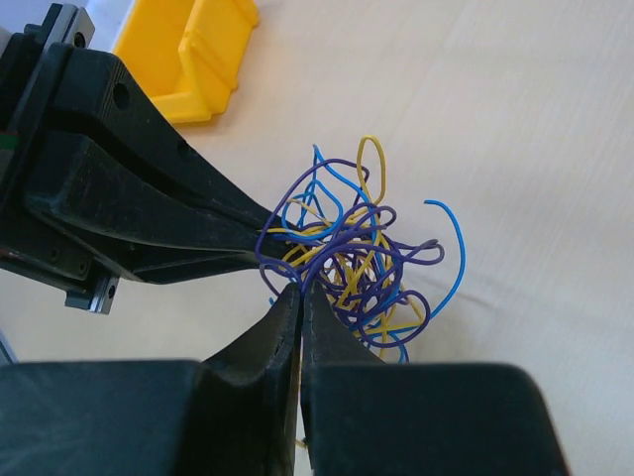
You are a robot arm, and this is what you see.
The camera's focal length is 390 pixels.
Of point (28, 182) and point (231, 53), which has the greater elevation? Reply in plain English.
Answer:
Point (28, 182) is higher.
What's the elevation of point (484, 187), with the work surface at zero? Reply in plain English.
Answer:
It's 0.0 centimetres up.
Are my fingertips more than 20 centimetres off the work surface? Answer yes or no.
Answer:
No.
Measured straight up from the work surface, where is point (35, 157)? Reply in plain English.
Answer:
It's 20.8 centimetres up.
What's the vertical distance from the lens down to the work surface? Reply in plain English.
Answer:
The camera is at 25.1 centimetres.
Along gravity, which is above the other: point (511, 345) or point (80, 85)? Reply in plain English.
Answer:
Point (80, 85) is higher.
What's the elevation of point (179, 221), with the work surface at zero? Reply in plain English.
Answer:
It's 15.9 centimetres up.
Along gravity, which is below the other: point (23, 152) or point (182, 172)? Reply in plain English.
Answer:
Point (182, 172) is lower.
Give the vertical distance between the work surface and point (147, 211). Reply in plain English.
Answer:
It's 17.3 centimetres up.
